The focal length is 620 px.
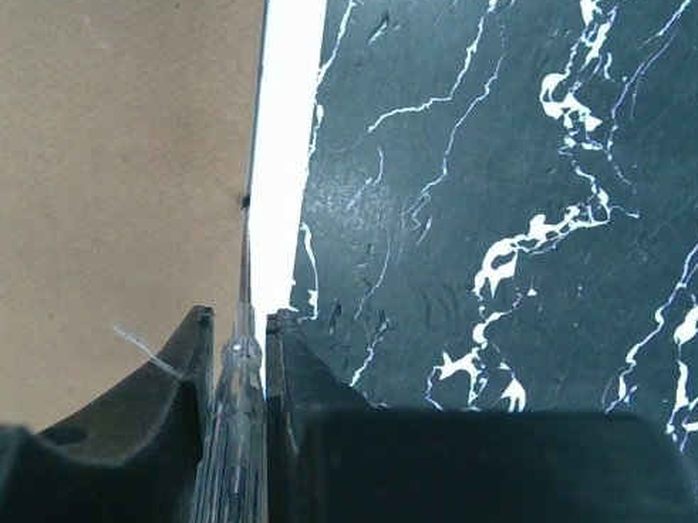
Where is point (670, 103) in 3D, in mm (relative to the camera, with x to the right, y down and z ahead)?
(125, -62, 255)

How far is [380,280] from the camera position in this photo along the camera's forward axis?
10.31 inches

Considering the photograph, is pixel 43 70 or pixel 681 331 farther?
pixel 681 331

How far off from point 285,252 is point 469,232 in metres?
0.079

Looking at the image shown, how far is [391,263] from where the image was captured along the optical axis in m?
0.259

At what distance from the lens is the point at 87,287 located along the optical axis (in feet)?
0.700

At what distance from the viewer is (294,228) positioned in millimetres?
231

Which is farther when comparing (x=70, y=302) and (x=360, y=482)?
(x=70, y=302)

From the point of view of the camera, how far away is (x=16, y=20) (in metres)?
0.174

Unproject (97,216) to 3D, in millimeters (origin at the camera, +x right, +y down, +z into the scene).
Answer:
(-87, -15, 204)

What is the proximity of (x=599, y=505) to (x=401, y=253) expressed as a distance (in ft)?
0.742

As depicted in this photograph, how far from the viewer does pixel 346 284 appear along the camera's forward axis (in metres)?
0.259

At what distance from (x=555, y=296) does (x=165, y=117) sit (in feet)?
0.607

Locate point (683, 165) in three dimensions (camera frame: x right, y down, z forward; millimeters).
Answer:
(136, -40, 269)

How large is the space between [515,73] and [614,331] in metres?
0.135

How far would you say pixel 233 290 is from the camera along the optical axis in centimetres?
22.8

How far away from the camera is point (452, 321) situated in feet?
0.914

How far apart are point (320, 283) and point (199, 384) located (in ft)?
0.526

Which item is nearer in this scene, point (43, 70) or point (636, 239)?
point (43, 70)

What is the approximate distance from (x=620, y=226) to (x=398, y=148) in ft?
0.349

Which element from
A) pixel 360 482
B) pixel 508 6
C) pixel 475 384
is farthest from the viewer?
pixel 475 384

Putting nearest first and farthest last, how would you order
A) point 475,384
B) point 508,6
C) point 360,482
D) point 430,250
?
point 360,482, point 508,6, point 430,250, point 475,384

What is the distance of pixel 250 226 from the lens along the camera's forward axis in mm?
221
